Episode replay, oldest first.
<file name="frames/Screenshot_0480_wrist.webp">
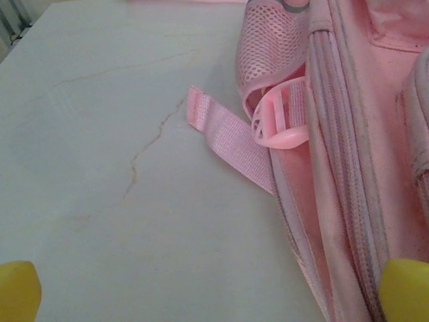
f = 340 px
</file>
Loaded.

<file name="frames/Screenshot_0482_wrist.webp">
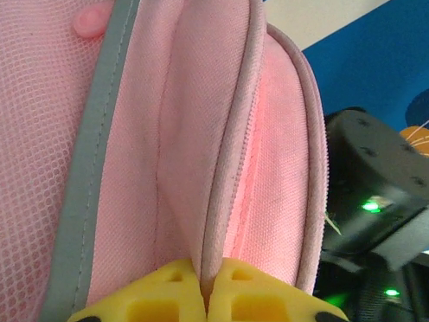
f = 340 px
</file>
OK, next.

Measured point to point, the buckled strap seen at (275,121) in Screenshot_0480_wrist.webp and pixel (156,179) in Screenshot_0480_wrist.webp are 8.2 centimeters apart.
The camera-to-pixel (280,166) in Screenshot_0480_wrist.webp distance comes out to 17.8 centimeters.
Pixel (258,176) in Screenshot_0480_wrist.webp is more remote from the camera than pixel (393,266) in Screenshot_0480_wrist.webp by 10.3 centimeters.
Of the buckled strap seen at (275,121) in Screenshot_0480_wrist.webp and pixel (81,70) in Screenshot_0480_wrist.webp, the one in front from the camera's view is the buckled strap seen at (275,121) in Screenshot_0480_wrist.webp.
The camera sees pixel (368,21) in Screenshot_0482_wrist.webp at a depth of 55.0 centimeters.
